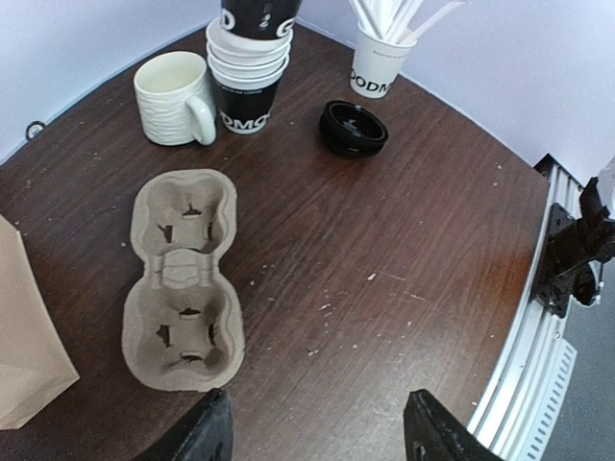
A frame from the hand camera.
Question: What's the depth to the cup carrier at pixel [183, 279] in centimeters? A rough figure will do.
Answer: ~26 centimeters

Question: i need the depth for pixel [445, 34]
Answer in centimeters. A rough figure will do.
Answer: ~46 centimeters

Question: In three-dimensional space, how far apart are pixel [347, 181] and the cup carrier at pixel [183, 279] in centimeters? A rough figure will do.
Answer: ~23 centimeters

